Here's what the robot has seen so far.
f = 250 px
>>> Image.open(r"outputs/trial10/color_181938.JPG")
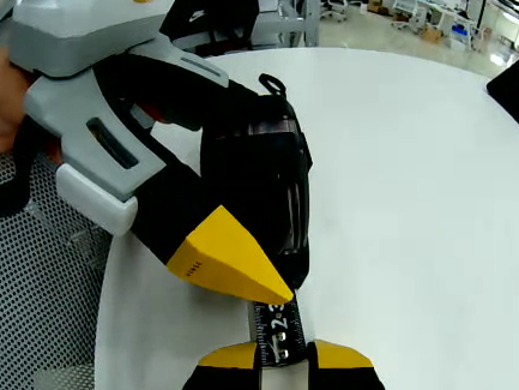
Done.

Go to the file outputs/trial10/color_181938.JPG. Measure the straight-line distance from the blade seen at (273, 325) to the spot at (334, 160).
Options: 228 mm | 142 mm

142 mm

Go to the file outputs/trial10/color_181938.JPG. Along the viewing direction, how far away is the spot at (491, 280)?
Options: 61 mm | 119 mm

119 mm

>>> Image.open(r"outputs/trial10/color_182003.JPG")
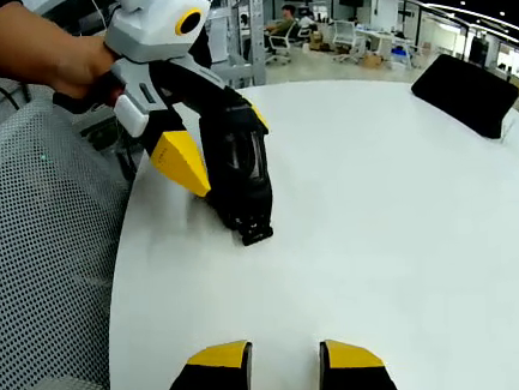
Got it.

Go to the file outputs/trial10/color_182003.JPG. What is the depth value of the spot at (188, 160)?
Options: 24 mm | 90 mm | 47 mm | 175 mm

175 mm

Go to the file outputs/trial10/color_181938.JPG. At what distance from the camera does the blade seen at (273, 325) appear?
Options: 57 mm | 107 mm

107 mm

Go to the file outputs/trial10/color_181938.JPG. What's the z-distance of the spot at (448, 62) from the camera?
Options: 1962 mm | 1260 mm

1962 mm

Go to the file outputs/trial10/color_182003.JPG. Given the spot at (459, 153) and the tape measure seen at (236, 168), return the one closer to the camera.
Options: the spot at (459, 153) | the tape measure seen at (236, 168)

the tape measure seen at (236, 168)

